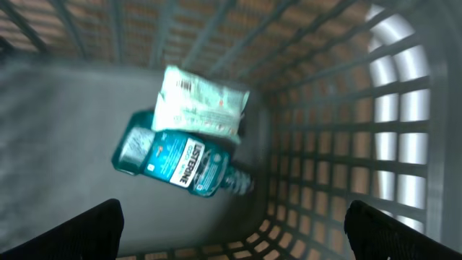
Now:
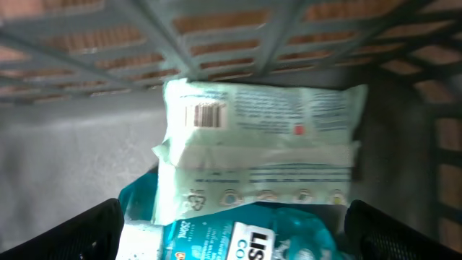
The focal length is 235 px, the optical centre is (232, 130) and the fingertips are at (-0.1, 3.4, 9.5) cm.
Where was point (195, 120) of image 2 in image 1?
[181, 85]
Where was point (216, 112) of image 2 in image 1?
[190, 85]
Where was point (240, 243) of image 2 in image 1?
[189, 147]
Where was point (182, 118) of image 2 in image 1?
[174, 82]
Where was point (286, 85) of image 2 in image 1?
[219, 83]
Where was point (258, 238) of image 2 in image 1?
[197, 146]
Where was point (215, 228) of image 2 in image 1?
[178, 139]
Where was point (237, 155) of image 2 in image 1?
[196, 105]
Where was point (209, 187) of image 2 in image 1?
[183, 115]
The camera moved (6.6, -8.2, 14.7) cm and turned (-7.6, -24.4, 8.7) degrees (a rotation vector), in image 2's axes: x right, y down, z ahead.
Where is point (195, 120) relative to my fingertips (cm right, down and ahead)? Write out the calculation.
Same point in image 1: (181, 85)
Lens distortion: small
Corrected for the turn = (181, 85) rotated by (7.6, 24.4, -8.7) degrees = (273, 53)
Disparity in x = 273 - 195 = 78 px
Pixels from centre = 273 - 232 = 41 px
Depth = (focal length * move right - pixels from centre * move ahead) / disparity = (235 * 6.6 - 41 * 14.7) / 78 = (1551 - 602.7) / 78 = 948.3 / 78 = 12.2 cm
Right of the camera = (x - centre x) * depth / focal length = (195 - 232) * 12.2 / 235 = -1.9 cm
Down from the camera = (y - centre y) * depth / focal length = (120 - 130) * 12.2 / 235 = -0.5 cm
Offset = (right, down, depth) - fingertips = (-1.9, -0.5, 12.2) - (-0.1, 3.4, 9.5) = (-1.8, -3.9, 2.7) cm
Would the fingertips close on that exact spot? no
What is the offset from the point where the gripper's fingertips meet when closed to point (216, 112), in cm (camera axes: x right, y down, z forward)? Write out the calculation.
Same point in image 1: (190, 85)
Lens distortion: small
Corrected for the turn = (190, 85) rotated by (7.6, 24.4, -8.7) degrees = (283, 50)
Disparity in x = 283 - 216 = 67 px
Pixels from centre = 283 - 232 = 51 px
Depth = (focal length * move right - pixels from centre * move ahead) / disparity = (235 * 6.6 - 51 * 14.7) / 67 = (1551 - 749.7) / 67 = 801.3 / 67 = 12.0 cm
Right of the camera = (x - centre x) * depth / focal length = (216 - 232) * 12.0 / 235 = -0.8 cm
Down from the camera = (y - centre y) * depth / focal length = (112 - 130) * 12.0 / 235 = -0.9 cm
Offset = (right, down, depth) - fingertips = (-0.8, -0.9, 12.0) - (-0.1, 3.4, 9.5) = (-0.7, -4.3, 2.5) cm
Would the fingertips close on that exact spot? no
